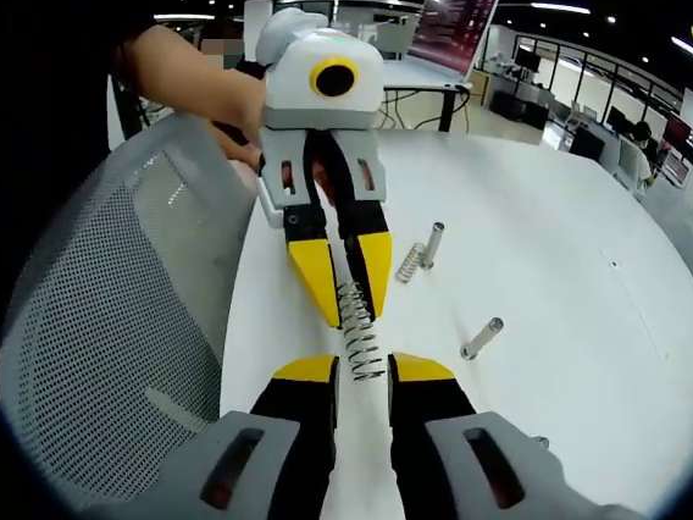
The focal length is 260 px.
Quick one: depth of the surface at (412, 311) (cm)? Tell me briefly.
It's about 24 cm away.
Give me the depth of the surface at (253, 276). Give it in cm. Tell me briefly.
It's roughly 27 cm from the lens.
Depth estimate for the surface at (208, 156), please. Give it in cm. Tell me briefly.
The surface at (208, 156) sits about 28 cm away.
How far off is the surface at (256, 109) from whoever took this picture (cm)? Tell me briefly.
The camera is 18 cm from the surface at (256, 109).
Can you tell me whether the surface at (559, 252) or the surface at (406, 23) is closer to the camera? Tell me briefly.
The surface at (559, 252) is closer.
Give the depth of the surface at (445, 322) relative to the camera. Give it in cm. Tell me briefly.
I'd estimate 23 cm.
